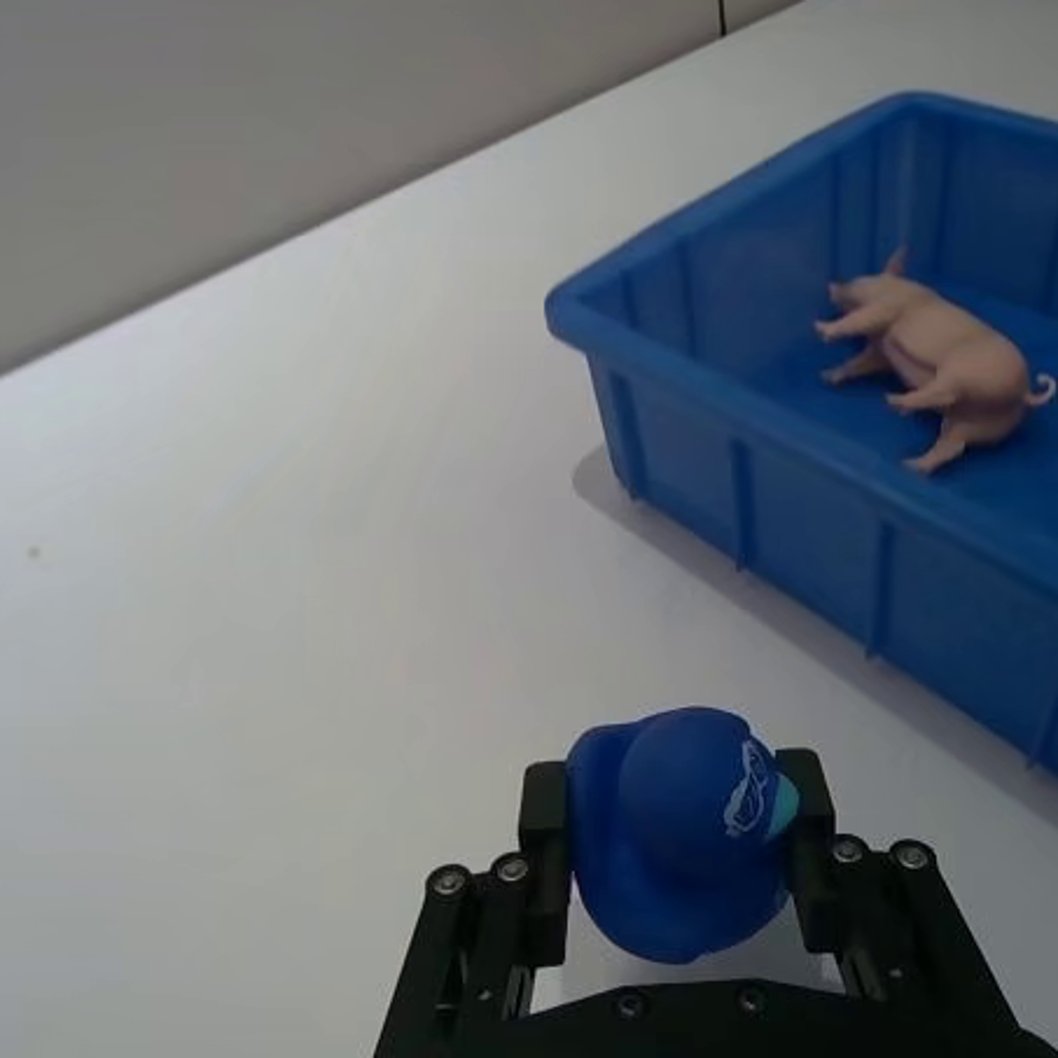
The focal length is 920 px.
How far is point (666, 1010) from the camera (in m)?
0.117
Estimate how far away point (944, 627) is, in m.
0.211
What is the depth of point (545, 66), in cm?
53.7
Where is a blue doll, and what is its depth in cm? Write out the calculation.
Pixel: (678, 837)
Edge pixels: (679, 708), (693, 958)
Apparent size = √((693 - 679)² + (958 - 708)²) = 250 px
True size ≈ 4.4 cm
Distance from the camera = focal length · true size / apparent size = 920 · 4.4 / 250 = 16.2 cm
